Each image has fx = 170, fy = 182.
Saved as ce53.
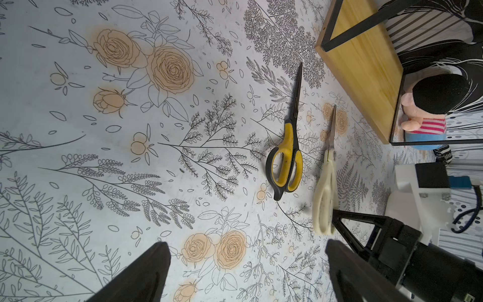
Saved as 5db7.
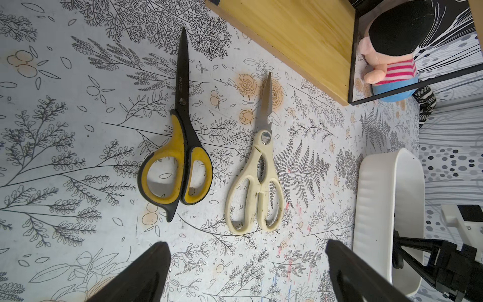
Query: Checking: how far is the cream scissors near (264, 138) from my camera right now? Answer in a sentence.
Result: The camera sees the cream scissors near (264, 138) at a depth of 0.22 m.
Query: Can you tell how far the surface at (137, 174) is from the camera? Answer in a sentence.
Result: Measured from the camera, the surface at (137, 174) is 0.15 m away.
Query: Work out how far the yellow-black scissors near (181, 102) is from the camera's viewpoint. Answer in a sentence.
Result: From the viewpoint of this photo, the yellow-black scissors near (181, 102) are 0.17 m away.
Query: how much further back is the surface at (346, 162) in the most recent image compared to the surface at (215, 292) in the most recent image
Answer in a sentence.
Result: The offset in depth of the surface at (346, 162) in the most recent image relative to the surface at (215, 292) in the most recent image is 0.15 m.
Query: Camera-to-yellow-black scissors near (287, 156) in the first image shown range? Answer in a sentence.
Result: The camera sees the yellow-black scissors near (287, 156) in the first image shown at a depth of 0.22 m.
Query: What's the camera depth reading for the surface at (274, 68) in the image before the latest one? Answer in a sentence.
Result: Relative to the camera, the surface at (274, 68) in the image before the latest one sits at a depth of 0.22 m.
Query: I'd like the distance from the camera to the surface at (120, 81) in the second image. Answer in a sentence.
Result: The camera is separated from the surface at (120, 81) in the second image by 0.15 m.
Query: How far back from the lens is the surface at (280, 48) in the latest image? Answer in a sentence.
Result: The camera is separated from the surface at (280, 48) in the latest image by 0.24 m.
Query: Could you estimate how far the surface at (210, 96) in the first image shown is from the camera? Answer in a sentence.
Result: The surface at (210, 96) in the first image shown lies at roughly 0.17 m from the camera.
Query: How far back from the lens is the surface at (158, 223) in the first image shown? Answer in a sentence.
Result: From the lens, the surface at (158, 223) in the first image shown is about 0.15 m away.
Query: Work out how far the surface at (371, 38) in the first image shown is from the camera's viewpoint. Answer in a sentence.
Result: The estimated depth of the surface at (371, 38) in the first image shown from the camera is 0.33 m.
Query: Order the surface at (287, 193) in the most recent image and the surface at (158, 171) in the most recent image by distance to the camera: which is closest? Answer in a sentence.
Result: Comparing the surface at (287, 193) in the most recent image with the surface at (158, 171) in the most recent image, the nearer to the camera is the surface at (158, 171) in the most recent image.
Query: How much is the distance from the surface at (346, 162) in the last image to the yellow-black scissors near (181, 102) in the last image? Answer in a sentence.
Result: Measured in 3D, the distance from the surface at (346, 162) in the last image to the yellow-black scissors near (181, 102) in the last image is 0.32 m.
